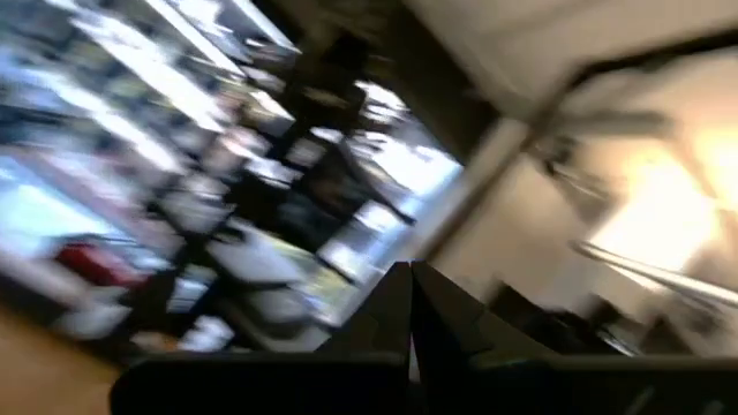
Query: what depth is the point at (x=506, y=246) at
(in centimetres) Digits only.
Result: 388.3
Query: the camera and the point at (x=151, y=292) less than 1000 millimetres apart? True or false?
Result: True.
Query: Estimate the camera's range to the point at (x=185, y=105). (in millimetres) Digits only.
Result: 2754
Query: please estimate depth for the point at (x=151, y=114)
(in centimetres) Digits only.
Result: 267.2
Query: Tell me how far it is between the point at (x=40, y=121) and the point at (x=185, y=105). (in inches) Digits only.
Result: 33.2
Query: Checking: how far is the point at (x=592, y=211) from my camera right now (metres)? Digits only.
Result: 3.853
